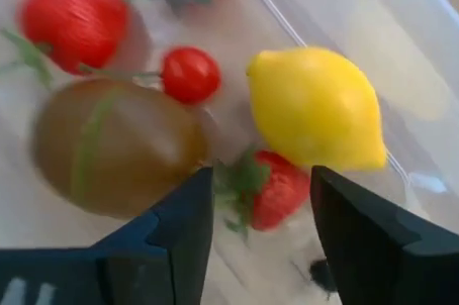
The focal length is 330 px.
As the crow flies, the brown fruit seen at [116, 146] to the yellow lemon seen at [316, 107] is 6.9 cm.
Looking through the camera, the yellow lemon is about 11.0 cm away.
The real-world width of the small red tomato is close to 2.4 cm.
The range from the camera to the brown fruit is 11.1 cm.
